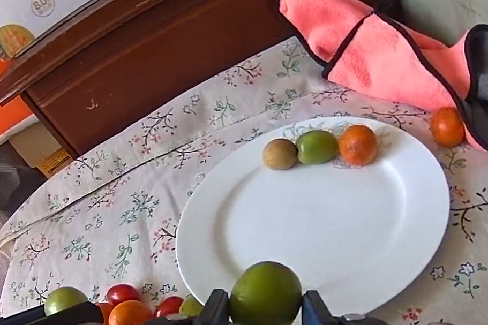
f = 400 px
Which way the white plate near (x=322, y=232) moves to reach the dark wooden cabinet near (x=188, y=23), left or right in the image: left.
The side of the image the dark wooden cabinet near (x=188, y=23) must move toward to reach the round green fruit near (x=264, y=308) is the right.
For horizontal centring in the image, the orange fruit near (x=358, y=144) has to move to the left.
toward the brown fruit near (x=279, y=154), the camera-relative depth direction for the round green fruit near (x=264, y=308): farther
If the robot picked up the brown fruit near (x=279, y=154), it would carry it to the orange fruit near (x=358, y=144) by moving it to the right in the frame.
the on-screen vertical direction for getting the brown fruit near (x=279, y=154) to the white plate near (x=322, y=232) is down
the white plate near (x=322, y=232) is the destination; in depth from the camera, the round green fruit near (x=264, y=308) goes farther
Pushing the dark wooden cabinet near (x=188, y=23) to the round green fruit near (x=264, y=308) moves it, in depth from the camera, closer
